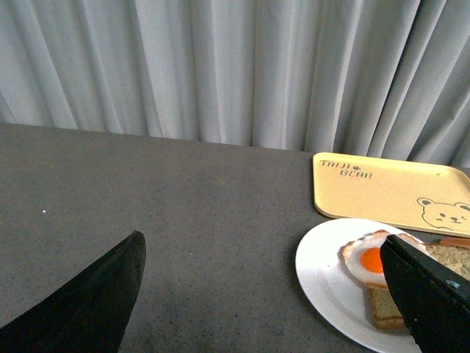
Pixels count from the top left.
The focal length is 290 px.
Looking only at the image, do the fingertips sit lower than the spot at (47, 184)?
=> Yes
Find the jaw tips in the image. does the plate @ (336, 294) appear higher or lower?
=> Lower
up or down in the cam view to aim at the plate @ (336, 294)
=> Down
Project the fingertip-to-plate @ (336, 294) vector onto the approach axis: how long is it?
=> About 0.165 meters
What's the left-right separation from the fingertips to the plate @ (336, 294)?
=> Right: 0.118 meters
